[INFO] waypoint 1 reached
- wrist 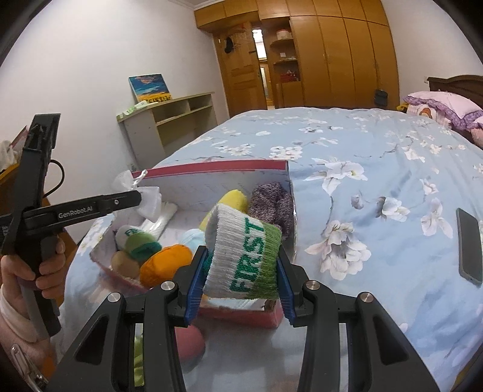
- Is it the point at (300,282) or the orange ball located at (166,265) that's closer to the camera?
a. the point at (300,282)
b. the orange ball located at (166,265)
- a.
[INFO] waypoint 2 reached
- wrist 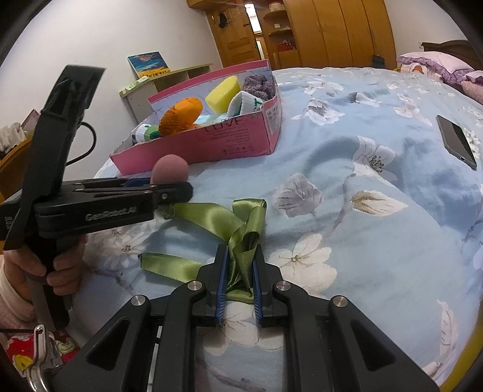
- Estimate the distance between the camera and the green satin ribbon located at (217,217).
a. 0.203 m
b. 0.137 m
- b.
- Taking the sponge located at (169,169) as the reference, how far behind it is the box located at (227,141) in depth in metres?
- 0.025 m.
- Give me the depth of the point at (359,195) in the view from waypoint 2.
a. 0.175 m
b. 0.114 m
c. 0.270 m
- b.
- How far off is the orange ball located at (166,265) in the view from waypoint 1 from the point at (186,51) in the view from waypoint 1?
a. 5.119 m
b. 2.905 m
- b.
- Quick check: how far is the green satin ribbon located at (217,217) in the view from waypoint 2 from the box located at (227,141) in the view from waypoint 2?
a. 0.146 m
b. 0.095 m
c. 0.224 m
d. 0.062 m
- b.
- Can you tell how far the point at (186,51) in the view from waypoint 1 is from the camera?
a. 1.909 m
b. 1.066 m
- a.
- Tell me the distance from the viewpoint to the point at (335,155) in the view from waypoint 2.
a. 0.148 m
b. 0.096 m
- a.
